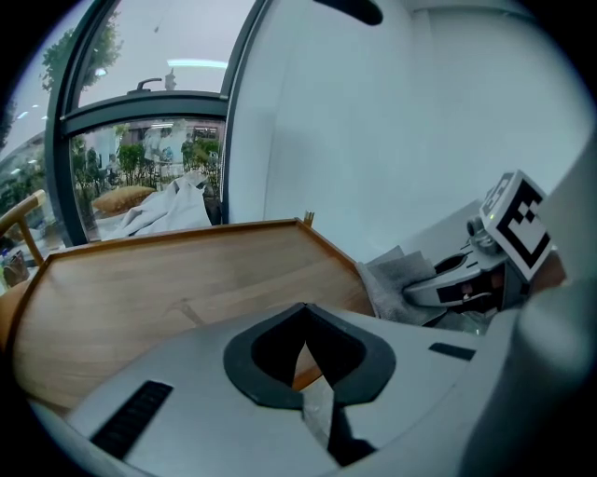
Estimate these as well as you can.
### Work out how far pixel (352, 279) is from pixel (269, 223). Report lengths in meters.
0.21m

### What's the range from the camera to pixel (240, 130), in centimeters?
43cm

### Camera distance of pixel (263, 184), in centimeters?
44cm

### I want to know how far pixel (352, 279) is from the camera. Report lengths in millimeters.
225mm

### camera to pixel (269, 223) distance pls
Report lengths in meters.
0.32m

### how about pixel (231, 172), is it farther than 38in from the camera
no

